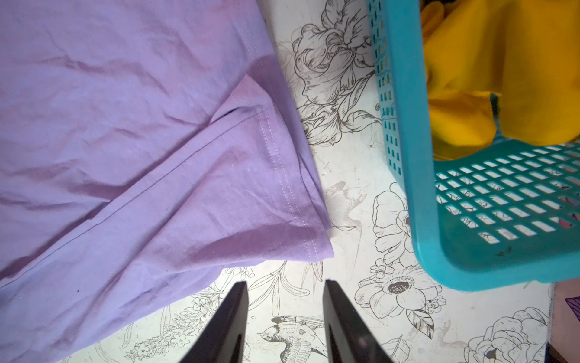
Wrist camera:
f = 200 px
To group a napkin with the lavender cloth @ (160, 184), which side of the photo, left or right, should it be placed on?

Left.

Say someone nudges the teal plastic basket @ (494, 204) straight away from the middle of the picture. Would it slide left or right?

Right.

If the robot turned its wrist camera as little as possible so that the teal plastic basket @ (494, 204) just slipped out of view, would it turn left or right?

Left.

